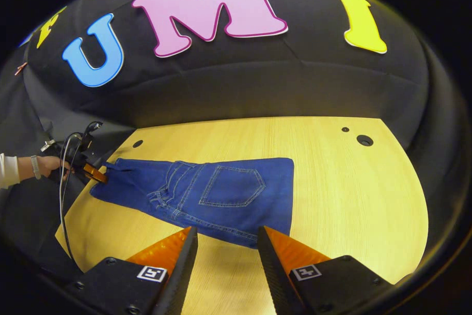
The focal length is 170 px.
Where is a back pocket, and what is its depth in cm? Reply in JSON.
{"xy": [231, 187], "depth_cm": 36.1}
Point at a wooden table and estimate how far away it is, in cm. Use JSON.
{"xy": [345, 205], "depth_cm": 25.5}
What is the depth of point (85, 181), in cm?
66.3
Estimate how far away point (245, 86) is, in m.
0.460
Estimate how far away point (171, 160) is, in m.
0.520
